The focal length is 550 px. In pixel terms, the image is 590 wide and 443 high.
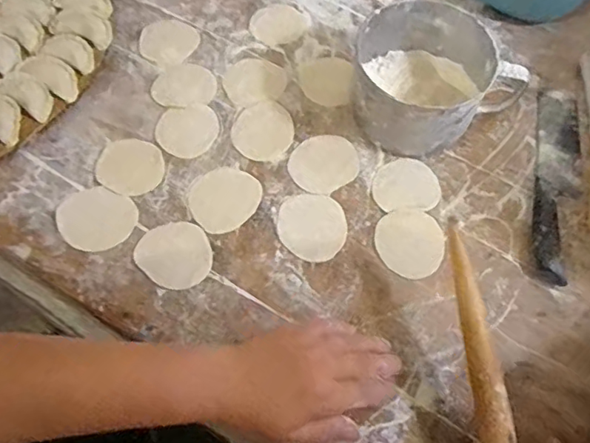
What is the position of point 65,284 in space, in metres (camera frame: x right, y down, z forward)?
(-0.214, 0.058, 0.516)

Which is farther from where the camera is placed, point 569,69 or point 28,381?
point 569,69

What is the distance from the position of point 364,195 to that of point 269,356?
0.740 ft

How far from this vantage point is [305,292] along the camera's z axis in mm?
526

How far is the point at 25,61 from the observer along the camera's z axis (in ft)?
1.972

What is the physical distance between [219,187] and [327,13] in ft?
0.931

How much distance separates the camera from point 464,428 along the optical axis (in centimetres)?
47.3

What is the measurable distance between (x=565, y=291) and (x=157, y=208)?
1.374ft

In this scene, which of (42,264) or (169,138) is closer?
(42,264)

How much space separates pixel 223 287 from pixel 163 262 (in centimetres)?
6.3

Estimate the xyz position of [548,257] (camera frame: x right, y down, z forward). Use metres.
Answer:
(0.251, 0.036, 0.533)

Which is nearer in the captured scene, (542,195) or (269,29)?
(542,195)

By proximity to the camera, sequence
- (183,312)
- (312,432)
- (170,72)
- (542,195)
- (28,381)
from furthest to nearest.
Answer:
1. (170,72)
2. (542,195)
3. (183,312)
4. (312,432)
5. (28,381)

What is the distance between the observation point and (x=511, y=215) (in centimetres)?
56.9

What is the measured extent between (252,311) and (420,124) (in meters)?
0.245

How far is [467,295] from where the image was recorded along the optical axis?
450 millimetres

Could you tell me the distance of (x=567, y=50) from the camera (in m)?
0.690

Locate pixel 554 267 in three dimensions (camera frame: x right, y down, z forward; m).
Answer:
(0.254, 0.045, 0.527)

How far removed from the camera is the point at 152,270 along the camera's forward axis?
0.526 m

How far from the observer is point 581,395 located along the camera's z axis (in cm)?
48.5

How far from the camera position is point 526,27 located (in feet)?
2.353

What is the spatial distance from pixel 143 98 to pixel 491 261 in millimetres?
417

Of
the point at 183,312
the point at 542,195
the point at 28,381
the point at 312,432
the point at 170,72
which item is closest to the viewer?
the point at 28,381
